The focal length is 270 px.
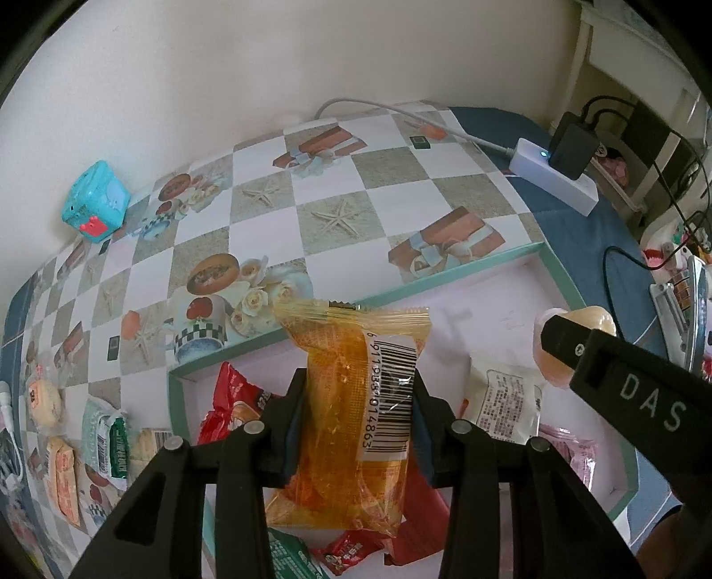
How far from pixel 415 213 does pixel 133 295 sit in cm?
28.7

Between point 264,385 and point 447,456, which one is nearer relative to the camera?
point 447,456

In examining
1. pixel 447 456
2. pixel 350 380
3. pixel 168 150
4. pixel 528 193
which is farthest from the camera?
pixel 168 150

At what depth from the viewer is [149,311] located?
7.96 inches

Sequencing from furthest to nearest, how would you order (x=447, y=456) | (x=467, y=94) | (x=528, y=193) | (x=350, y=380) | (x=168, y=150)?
(x=467, y=94), (x=168, y=150), (x=528, y=193), (x=350, y=380), (x=447, y=456)

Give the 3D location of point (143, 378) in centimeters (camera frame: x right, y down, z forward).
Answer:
(-18.2, 6.2, 17.7)

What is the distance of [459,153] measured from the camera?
10.25 inches

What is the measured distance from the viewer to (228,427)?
124 millimetres

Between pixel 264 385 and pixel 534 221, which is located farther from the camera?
pixel 534 221

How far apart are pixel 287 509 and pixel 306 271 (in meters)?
0.163

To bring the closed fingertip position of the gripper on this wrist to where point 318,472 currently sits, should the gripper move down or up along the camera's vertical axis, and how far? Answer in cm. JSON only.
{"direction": "down", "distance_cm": 2.4}

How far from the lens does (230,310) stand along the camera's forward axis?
0.197 metres

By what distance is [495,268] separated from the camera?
0.182 metres

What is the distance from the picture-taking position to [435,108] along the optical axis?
0.285 metres

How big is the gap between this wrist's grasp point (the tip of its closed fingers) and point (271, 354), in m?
0.069

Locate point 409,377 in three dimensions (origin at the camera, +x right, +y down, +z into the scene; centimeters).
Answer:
(2.0, 2.6, 9.6)

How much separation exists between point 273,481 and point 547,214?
310 millimetres

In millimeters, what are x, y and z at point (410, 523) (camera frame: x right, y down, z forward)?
(29, 114, 109)

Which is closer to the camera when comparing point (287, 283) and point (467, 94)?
point (287, 283)

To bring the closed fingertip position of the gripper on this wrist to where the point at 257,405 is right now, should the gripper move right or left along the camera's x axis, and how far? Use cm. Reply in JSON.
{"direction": "left", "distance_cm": 5.4}

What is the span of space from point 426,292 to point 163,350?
0.704 feet

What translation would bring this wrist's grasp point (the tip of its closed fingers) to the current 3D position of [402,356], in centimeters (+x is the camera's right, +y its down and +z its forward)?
(1.8, -1.6, -3.1)

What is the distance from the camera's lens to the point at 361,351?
97mm

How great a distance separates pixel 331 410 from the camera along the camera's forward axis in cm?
8.9

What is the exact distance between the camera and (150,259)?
0.227m

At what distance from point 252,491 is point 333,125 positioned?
0.349 meters

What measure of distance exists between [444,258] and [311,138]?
0.212 m
